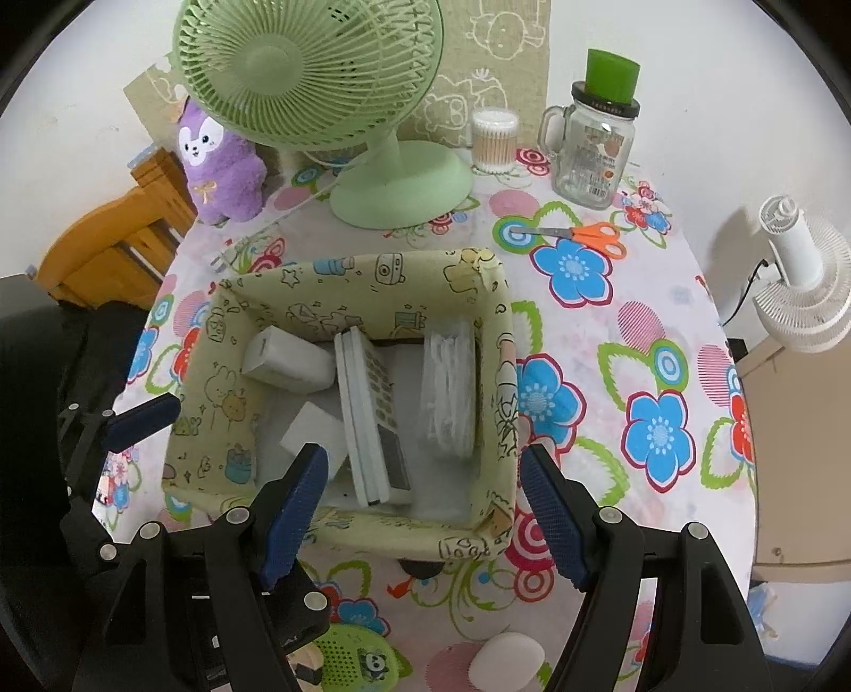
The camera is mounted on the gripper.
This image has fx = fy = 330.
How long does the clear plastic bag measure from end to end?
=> 8.6 cm
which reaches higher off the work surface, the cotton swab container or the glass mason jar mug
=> the glass mason jar mug
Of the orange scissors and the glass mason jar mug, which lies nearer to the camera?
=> the glass mason jar mug
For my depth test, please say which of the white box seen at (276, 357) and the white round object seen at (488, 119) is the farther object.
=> the white round object
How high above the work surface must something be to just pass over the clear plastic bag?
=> 5.6 cm
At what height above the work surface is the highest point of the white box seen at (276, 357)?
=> 7.5 cm
